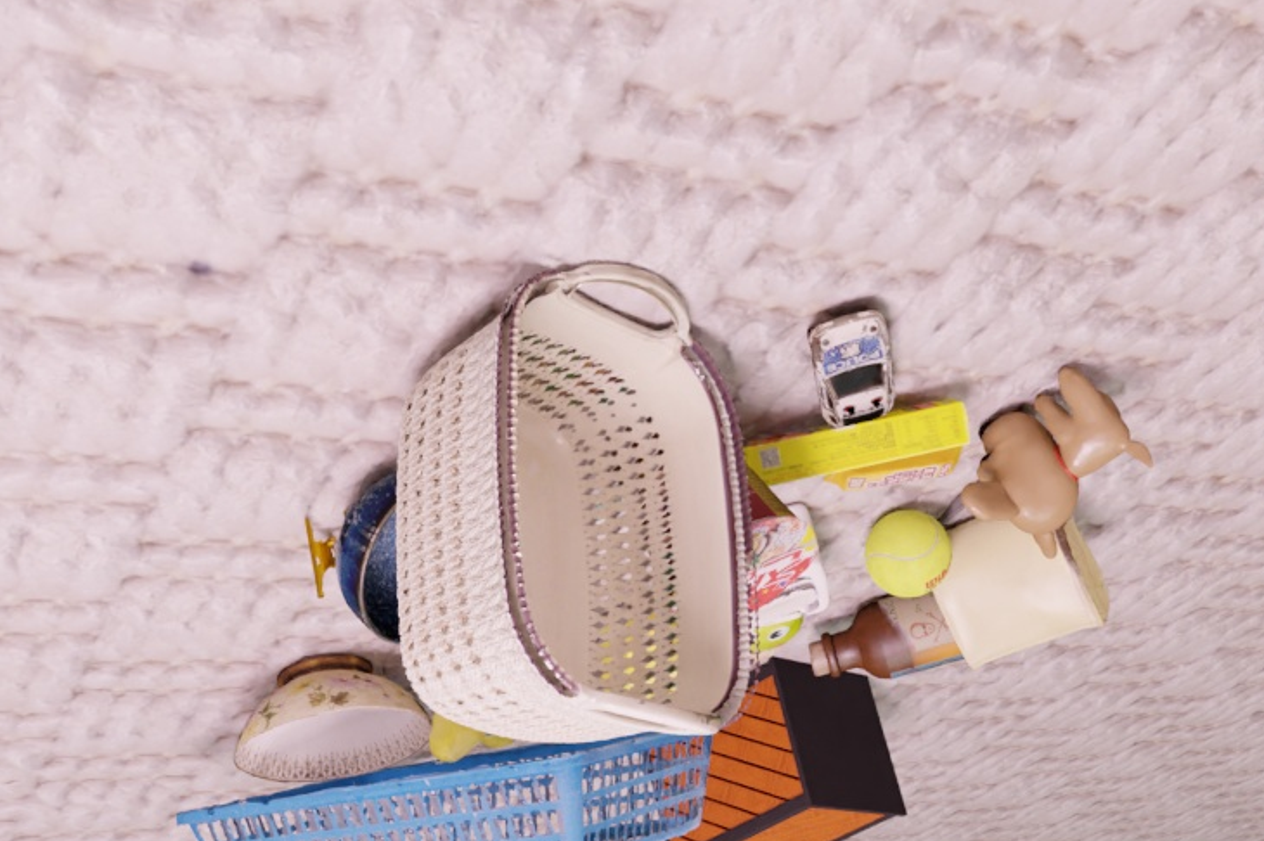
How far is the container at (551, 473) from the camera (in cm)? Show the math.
Opposite edges: (569, 265), (569, 744)
Actual span ≈ 25.8 cm
Span in the image = 744 - 265 = 479 px
Focal length ≈ 1590 px
Depth = focal length * actual span / span in the image = 1590 * 25.8 / 479 = 85.6 cm
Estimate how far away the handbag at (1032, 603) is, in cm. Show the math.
Opposite edges: (937, 607), (1091, 553)
Actual span ≈ 12.6 cm
Span in the image = sqrt((1091 - 937)^2 + (607 - 553)^2) = 163 px
Depth = focal length * actual span / span in the image = 1590 * 12.6 / 163 = 122.9 cm
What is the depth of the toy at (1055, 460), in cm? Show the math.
Opposite edges: (977, 518), (1106, 395)
Actual span ≈ 12.1 cm
Span in the image = sqrt((1106 - 977)^2 + (518 - 395)^2) = 178 px
Depth = focal length * actual span / span in the image = 1590 * 12.1 / 178 = 108.1 cm
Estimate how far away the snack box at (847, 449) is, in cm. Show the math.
Opposite edges: (752, 474), (972, 431)
Actual span ≈ 14.6 cm
Span in the image = sqrt((972 - 752)^2 + (474 - 431)^2) = 224 px
Depth = focal length * actual span / span in the image = 1590 * 14.6 / 224 = 103.6 cm
